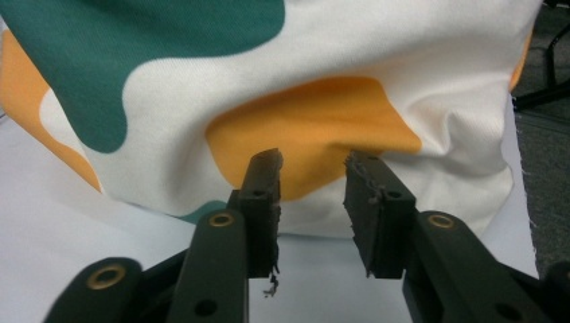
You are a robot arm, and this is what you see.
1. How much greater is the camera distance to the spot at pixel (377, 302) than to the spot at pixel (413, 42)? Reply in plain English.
The spot at pixel (377, 302) is more remote from the camera than the spot at pixel (413, 42) by 3.9 centimeters.
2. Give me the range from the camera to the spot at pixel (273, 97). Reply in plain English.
The spot at pixel (273, 97) lies at roughly 12.5 centimeters from the camera.
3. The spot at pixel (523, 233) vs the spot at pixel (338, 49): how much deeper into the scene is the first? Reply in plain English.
The front-to-back separation from the spot at pixel (338, 49) back to the spot at pixel (523, 233) is 6.6 centimeters.
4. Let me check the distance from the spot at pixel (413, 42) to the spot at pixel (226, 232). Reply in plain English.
The spot at pixel (413, 42) and the spot at pixel (226, 232) are 10.4 centimeters apart.
